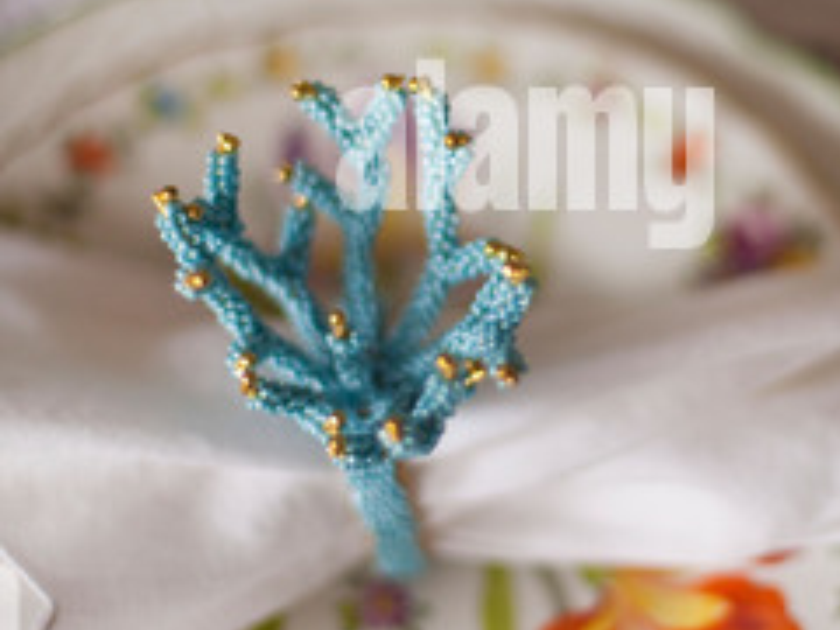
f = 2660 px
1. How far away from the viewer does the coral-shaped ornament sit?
From the viewpoint of this photo, the coral-shaped ornament is 44.5 centimeters away.
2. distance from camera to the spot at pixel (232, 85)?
The distance from the camera to the spot at pixel (232, 85) comes out to 51.1 centimeters.
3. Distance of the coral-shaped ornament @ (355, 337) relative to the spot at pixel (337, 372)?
The distance from the spot at pixel (337, 372) to the coral-shaped ornament @ (355, 337) is 0.7 centimeters.
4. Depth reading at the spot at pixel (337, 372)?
The spot at pixel (337, 372) has a depth from the camera of 44.7 centimeters.
